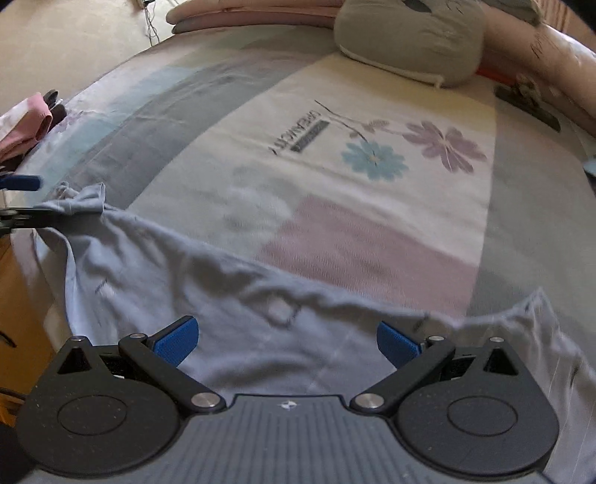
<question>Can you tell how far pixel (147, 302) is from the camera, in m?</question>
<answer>In camera coordinates, pixel (147, 302) has a depth of 0.209 metres.</answer>
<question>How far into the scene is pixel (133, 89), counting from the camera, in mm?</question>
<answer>Relative to the camera, pixel (133, 89) sits at a depth of 499 millimetres.</answer>
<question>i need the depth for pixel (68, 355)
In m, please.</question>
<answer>Measured from the camera, pixel (68, 355) is 0.066 metres away.</answer>
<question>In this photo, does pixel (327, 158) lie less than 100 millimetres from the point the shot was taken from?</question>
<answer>No.</answer>
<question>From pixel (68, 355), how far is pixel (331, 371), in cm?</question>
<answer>Pixel (68, 355) and pixel (331, 371) are 14.9 centimetres apart.</answer>
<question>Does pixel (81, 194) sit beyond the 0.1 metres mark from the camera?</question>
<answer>Yes.</answer>
